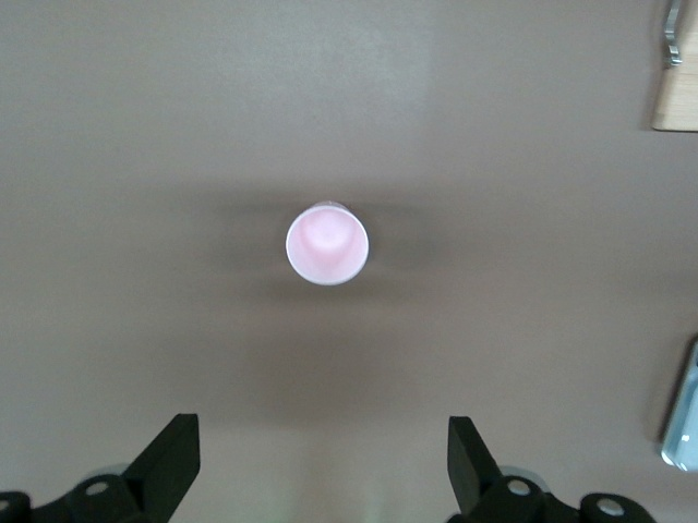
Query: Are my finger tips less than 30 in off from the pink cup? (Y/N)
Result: Y
